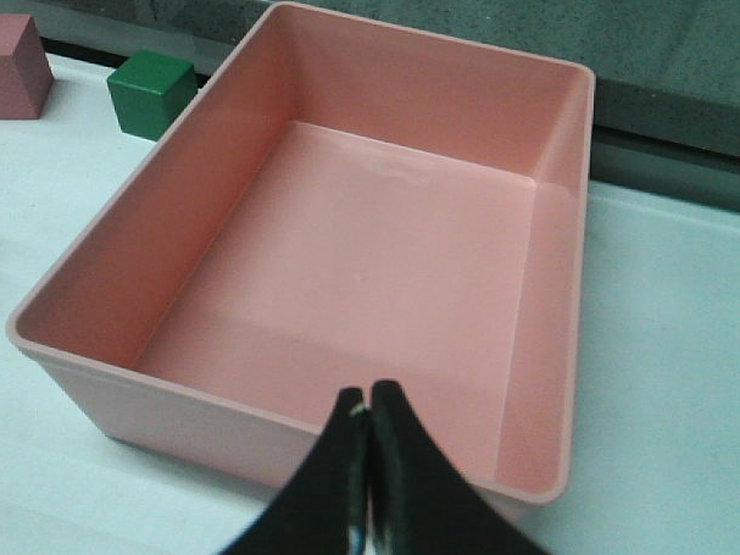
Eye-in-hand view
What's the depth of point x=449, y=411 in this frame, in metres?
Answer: 0.357 metres
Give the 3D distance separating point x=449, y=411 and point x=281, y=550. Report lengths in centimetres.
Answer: 30.2 centimetres
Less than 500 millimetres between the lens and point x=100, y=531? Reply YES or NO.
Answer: YES
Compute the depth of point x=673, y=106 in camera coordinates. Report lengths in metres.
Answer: 0.437 metres
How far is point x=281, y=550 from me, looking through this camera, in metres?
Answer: 0.065 metres
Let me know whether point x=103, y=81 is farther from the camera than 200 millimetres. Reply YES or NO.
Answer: YES
